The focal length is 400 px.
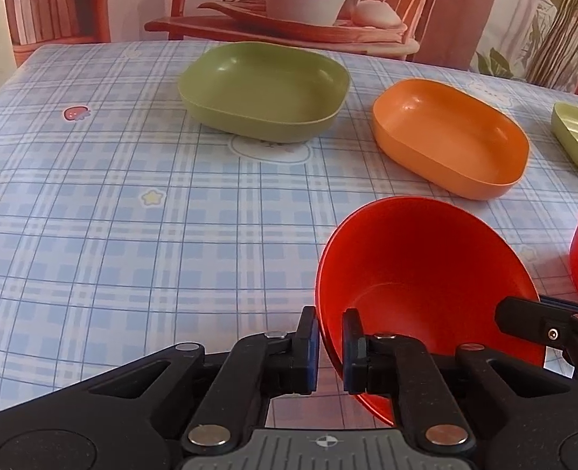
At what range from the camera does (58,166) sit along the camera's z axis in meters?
0.286

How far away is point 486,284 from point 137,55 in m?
0.437

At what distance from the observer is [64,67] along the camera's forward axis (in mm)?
395

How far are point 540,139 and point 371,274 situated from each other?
1.185 feet

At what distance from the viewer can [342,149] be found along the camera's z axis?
1.116 feet

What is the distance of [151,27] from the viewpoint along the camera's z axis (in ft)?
1.895

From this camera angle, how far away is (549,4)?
1.794ft

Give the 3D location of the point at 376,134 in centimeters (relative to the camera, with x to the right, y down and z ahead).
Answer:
(7.2, -8.4, 32.3)

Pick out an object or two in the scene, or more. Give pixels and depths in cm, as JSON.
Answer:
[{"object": "orange plate", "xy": [448, 137], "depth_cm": 36.5}, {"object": "blue plaid cloth", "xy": [92, 207], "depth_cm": 26.4}, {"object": "dark green plate", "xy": [262, 90], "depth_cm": 37.2}, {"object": "large red bowl", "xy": [420, 265], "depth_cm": 20.2}]

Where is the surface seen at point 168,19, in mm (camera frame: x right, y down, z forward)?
(-205, -350, 575)

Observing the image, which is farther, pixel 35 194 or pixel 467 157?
pixel 467 157

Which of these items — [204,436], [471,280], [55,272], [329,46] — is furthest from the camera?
[329,46]

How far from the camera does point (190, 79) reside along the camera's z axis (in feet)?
1.119

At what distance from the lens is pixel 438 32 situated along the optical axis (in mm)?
621

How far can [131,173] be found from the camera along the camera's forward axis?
29.1 cm

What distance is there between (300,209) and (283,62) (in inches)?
7.54

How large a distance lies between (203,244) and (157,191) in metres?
0.061

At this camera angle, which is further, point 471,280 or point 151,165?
point 151,165
